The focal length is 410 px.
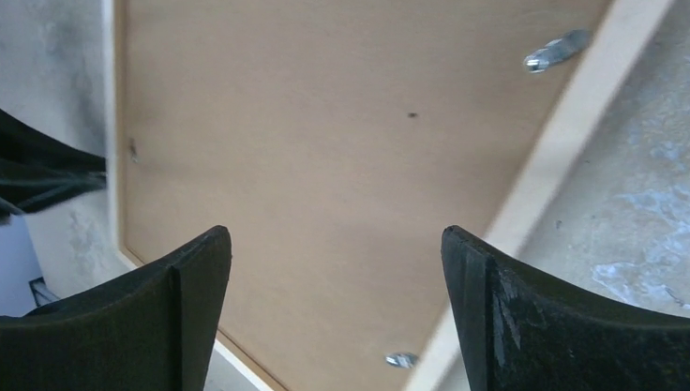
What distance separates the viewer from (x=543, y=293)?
0.276 ft

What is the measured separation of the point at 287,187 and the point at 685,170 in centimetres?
20.8

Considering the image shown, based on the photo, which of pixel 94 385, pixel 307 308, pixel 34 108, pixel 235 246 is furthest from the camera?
pixel 34 108

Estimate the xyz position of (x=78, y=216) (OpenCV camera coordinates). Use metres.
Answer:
(-0.329, 0.025, 0.494)

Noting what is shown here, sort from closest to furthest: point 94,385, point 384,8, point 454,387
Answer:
point 94,385
point 384,8
point 454,387

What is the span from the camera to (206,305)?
0.121 metres

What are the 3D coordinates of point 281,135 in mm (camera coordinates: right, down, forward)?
(-41, -39, 265)

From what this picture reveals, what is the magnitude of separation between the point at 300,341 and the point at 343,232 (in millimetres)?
110

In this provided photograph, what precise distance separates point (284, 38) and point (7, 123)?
25.7 cm

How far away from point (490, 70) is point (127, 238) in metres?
0.403

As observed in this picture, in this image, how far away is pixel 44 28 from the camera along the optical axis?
0.404 metres

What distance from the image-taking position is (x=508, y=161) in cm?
19.1

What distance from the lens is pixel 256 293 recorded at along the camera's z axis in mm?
326

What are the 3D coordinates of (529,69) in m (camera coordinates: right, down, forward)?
(0.079, -0.054, 0.175)

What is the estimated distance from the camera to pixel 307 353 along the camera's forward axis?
312 millimetres

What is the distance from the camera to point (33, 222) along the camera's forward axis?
0.596 metres

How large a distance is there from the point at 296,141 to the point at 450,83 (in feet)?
0.345

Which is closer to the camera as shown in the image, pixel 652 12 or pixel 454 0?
pixel 652 12

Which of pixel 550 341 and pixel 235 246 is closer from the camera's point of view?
pixel 550 341

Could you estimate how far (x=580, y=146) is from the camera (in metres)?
0.172

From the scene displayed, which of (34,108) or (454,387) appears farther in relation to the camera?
(34,108)

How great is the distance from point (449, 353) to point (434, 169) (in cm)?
11.1

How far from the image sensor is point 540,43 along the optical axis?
169 millimetres
